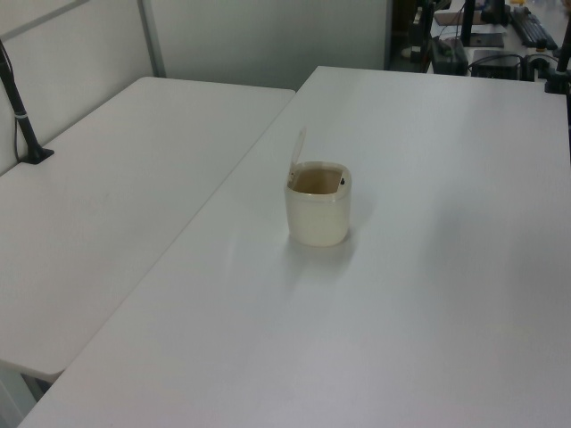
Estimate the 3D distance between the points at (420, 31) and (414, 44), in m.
0.04
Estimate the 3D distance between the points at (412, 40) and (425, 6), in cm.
6.5
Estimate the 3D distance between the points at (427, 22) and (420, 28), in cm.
4.3
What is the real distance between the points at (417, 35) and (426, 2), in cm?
5.7
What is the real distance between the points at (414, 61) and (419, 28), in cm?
9.7
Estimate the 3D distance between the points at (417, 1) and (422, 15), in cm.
2.6
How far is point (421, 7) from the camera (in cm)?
97.4
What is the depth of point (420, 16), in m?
0.97
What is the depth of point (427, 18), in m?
1.00
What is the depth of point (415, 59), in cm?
104.9
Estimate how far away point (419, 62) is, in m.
1.06
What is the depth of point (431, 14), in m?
0.99
